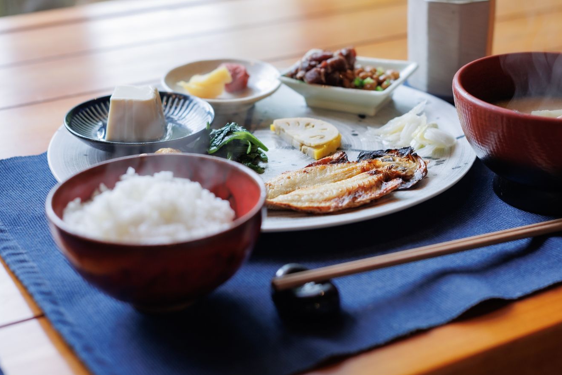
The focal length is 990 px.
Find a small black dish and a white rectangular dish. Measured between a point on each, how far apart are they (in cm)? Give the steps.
Small black dish: pixel (174, 111), depth ≈ 67.5 cm
White rectangular dish: pixel (351, 94), depth ≈ 69.9 cm
Gap in the image plane ≈ 12.2 cm
Depth gap = 69.9 - 67.5 = 2.4 cm
Total distance = √(gap in the image plane² + depth gap²) = √(12.2² + 2.4²) = 12.4 cm
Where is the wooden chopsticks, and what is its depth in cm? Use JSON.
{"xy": [446, 248], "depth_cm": 52.1}
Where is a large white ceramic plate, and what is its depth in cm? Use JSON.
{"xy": [292, 158], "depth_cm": 64.3}
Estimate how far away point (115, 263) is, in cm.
46.3
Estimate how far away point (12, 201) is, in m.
0.59
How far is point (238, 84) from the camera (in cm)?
72.5
